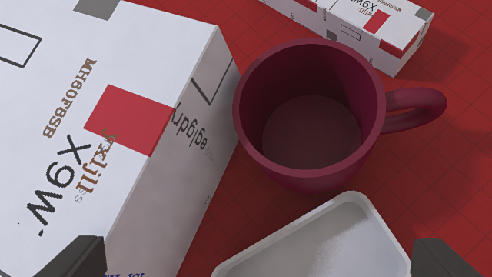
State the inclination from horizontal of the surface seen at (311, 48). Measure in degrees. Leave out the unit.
90
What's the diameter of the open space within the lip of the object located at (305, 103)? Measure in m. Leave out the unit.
0.065
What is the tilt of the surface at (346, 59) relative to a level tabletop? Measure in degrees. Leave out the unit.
90
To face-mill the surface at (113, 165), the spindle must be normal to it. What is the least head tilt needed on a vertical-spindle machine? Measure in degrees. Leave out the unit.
0
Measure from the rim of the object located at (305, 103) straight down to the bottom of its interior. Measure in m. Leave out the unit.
0.054
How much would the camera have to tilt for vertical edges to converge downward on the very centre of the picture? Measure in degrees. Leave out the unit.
23
